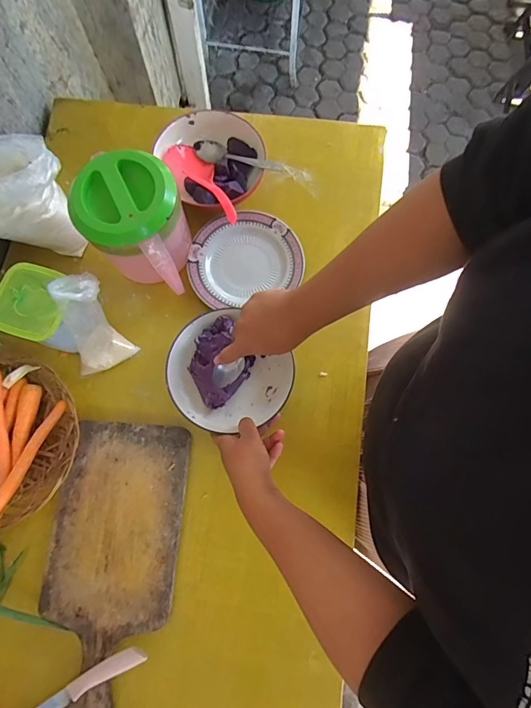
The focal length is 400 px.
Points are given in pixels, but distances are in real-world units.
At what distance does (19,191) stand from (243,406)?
16.80 inches

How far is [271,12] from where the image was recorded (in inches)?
70.90

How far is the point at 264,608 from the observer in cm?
52.1

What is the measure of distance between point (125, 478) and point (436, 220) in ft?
1.603

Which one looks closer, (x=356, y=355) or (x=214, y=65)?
(x=356, y=355)

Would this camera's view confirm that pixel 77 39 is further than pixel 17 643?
Yes

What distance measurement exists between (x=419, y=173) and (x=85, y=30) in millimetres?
1272

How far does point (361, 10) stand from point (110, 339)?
211.6 centimetres

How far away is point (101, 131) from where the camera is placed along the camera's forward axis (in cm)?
72.9

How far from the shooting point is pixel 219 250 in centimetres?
64.3

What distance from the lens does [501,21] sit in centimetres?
188.2

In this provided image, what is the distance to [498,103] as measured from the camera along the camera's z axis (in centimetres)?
174.0

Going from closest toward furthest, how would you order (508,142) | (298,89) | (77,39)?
1. (508,142)
2. (77,39)
3. (298,89)

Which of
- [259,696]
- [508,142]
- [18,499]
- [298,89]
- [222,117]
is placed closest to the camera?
[508,142]

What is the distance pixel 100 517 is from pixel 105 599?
99mm

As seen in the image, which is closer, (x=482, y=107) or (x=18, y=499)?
(x=18, y=499)

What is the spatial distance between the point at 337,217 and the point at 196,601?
60.2 cm

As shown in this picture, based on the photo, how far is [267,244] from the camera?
644mm

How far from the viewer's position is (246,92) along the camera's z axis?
172.9 cm

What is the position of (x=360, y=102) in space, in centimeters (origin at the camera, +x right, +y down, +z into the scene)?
(40.4, -106.7, 171.5)

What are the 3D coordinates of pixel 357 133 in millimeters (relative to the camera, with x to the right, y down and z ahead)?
(159, -381, 699)

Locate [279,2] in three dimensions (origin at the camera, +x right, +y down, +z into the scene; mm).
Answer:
(60, -1541, 1775)

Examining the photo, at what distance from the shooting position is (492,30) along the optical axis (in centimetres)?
186.8
